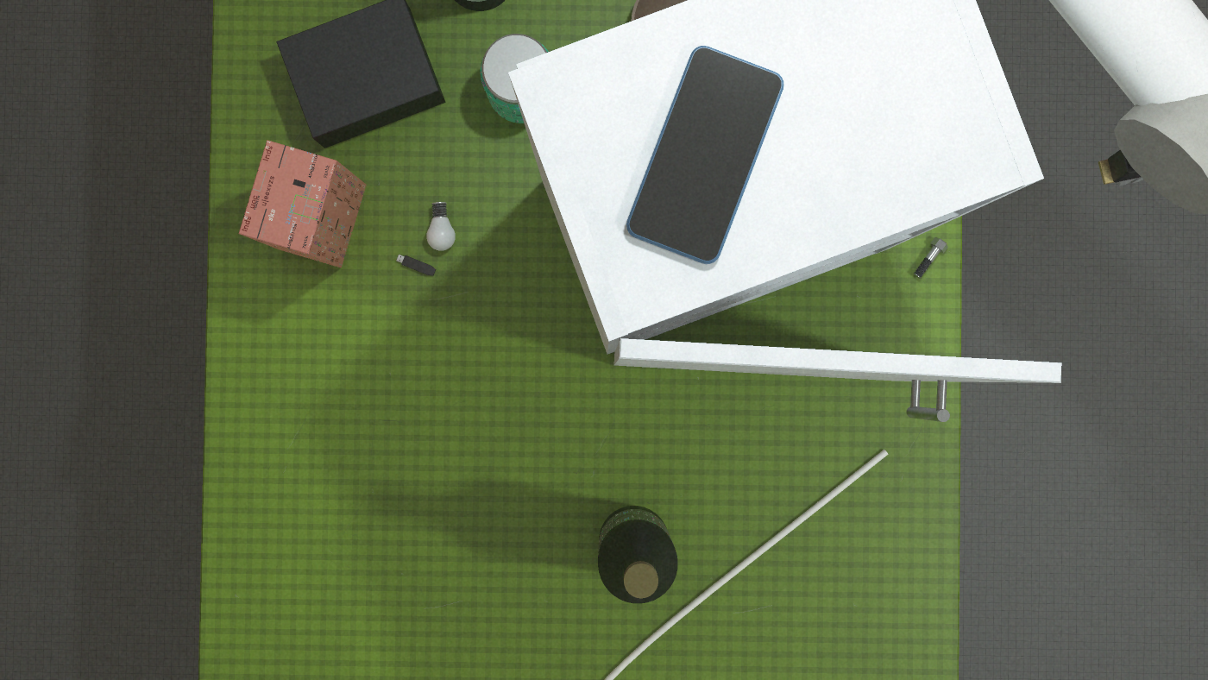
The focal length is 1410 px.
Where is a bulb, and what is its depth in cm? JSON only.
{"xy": [440, 229], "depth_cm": 150.3}
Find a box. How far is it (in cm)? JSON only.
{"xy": [303, 204], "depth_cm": 136.1}
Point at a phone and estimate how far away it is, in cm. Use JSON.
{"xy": [705, 154], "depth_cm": 97.6}
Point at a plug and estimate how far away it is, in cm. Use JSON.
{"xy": [416, 265], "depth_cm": 152.5}
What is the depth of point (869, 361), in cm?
98.0
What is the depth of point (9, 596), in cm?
220.9
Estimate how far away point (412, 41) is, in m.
1.473
